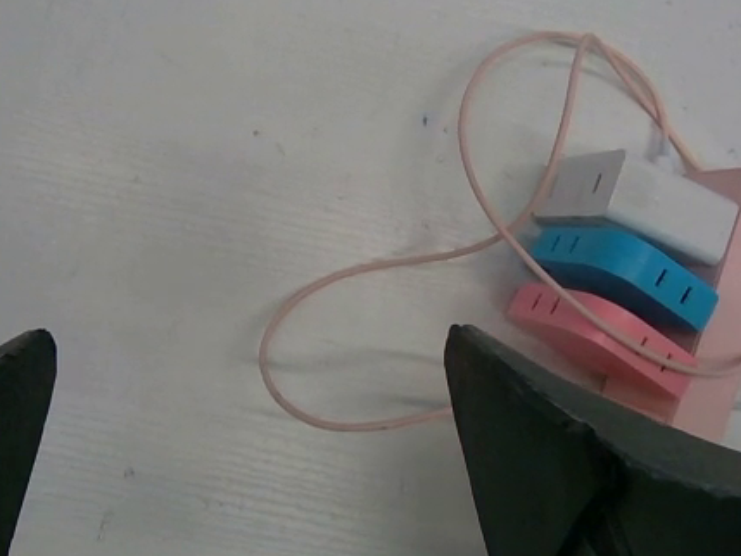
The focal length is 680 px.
Prompt: how much further forward from fingertips to the pink power strip at pixel column 698, row 406
Use centimetres.
Response: 4.0 cm

Prompt: Lateral offset, tool tip to the pink power strip at pixel column 698, row 406 in centimetres?
Response: Right by 16.9 cm

Prompt: How far are the fingers' ends from the white plug in centimetres?
Response: 18.1 cm

